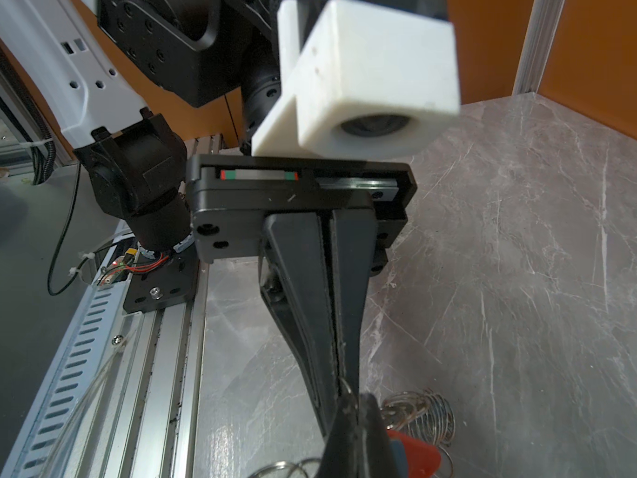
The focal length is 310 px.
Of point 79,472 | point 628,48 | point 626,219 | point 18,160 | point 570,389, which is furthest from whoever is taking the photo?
point 18,160

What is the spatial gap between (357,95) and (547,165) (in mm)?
536

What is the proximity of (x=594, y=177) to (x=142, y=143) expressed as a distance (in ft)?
1.92

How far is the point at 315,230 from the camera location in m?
0.12

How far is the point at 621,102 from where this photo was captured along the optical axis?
1.673 feet

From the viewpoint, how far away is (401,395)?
0.826 ft

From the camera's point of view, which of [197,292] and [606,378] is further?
[197,292]

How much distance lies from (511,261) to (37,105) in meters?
0.78

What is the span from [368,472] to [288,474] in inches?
7.85

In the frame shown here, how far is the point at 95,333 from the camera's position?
349mm

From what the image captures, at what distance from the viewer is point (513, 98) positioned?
0.64 meters

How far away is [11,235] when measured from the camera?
49.6cm

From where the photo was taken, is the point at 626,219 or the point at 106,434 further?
the point at 626,219

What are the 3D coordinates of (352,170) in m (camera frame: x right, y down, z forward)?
(0.016, -0.030, 0.142)

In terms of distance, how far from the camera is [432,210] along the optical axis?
16.24 inches

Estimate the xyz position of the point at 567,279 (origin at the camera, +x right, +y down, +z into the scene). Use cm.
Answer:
(26.4, 4.0, 30.2)

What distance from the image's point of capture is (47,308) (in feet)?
1.26

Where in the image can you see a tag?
(422, 464)
